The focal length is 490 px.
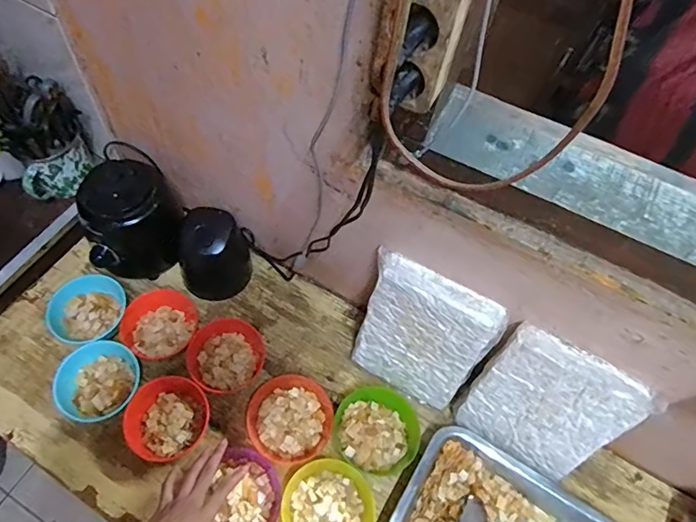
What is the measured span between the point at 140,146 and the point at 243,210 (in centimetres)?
19.5

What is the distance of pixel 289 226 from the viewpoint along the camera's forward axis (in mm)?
708

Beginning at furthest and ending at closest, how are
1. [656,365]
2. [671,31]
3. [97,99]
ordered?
[671,31] → [97,99] → [656,365]

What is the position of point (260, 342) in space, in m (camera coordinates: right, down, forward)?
(-0.134, 0.123, 0.731)

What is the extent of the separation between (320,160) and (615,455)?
0.588 meters

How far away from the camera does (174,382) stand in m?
0.666

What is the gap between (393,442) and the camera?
67.8 cm

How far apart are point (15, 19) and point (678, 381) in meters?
0.945

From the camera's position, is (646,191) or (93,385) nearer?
(646,191)

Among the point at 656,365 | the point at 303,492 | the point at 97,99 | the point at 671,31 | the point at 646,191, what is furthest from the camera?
the point at 671,31

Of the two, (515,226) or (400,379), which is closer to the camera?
(515,226)

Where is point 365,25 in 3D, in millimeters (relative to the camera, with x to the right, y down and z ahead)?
(13, -193, 399)

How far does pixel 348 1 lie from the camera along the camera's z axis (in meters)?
0.390

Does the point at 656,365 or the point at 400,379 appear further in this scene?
the point at 400,379

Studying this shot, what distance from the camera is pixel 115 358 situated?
67.5 centimetres

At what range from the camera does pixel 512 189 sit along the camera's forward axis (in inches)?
18.86

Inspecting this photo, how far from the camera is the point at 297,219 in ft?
2.246

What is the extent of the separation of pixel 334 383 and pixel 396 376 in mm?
93

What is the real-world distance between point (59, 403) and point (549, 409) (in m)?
0.631

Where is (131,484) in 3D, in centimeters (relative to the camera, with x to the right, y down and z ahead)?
(-28.9, 29.8, 63.0)

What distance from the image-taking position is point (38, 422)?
0.660m

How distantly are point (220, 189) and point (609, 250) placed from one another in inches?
20.76

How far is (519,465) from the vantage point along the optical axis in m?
0.687
